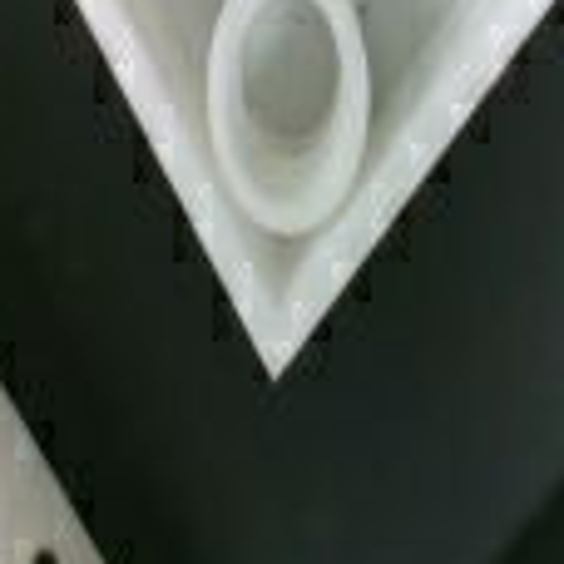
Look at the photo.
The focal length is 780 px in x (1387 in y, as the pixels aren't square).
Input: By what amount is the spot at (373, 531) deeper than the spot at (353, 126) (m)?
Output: 0.052 meters
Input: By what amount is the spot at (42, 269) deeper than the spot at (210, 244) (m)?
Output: 0.041 meters
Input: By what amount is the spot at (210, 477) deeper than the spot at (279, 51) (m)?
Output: 0.028 meters
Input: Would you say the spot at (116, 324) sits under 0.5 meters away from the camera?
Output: yes
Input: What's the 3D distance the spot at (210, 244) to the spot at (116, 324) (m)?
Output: 0.051 meters
